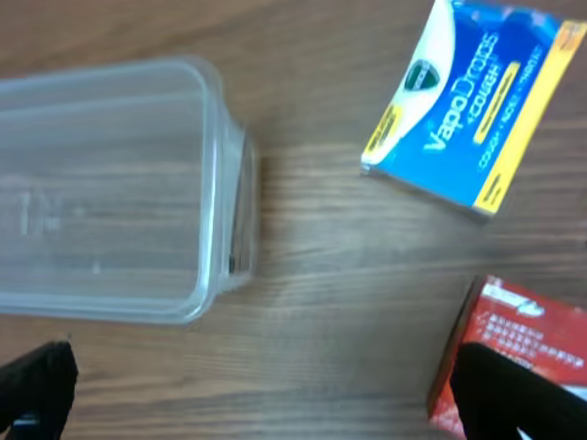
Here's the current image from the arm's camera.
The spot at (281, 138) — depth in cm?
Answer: 28.4 cm.
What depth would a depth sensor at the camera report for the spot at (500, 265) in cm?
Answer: 24.9 cm.
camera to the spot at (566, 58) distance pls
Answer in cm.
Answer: 22.5 cm.
